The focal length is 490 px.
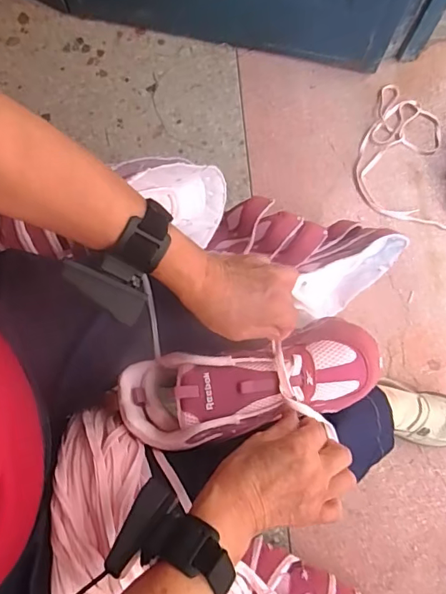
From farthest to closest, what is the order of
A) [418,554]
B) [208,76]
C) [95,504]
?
[208,76] → [418,554] → [95,504]

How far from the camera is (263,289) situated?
1.344ft

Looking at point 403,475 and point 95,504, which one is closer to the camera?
point 95,504

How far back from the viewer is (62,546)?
0.421 m

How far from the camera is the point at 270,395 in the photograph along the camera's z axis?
459mm

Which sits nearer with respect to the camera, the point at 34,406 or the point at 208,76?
the point at 34,406

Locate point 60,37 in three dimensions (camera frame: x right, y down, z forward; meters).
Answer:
(-0.344, -0.550, 1.026)

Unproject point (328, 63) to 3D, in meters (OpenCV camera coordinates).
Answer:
(0.218, -0.480, 1.015)

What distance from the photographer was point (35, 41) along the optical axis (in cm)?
103.0

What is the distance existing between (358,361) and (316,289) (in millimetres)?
380

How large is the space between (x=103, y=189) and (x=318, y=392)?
0.282 meters

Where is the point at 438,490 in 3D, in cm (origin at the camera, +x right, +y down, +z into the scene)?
(38.3, 34.3, 89.8)

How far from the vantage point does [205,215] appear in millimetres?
725

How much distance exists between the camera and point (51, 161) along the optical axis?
31.4 cm

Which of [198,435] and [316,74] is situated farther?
[316,74]

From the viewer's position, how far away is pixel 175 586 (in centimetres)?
32.7

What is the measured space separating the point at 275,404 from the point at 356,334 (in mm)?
109

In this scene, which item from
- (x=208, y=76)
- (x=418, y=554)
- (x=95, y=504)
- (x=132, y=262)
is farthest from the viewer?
(x=208, y=76)

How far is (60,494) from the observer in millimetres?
435

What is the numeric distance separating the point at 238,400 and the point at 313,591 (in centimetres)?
47.4

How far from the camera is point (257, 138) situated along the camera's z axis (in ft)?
3.237

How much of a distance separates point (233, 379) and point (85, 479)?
0.159m

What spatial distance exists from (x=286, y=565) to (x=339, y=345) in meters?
0.482
